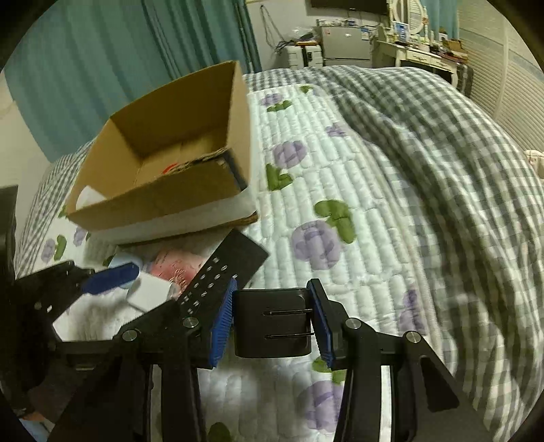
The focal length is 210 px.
(1) Can you tell me which is farther away, pixel (301,259) or the black rectangular block located at (272,322)?
Solution: pixel (301,259)
(2) Between pixel (268,168) and the quilted bed located at (340,190), how far is it?
Solution: about 9.6 centimetres
(3) Distance from camera: which is greater, the grey checked blanket located at (442,170) or pixel (147,253)?
Solution: pixel (147,253)
(4) Distance of the quilted bed located at (340,190) from the lens?
Solution: about 19.8 centimetres
(5) Depth reading at pixel (265,111)?
Solution: about 31.1 centimetres
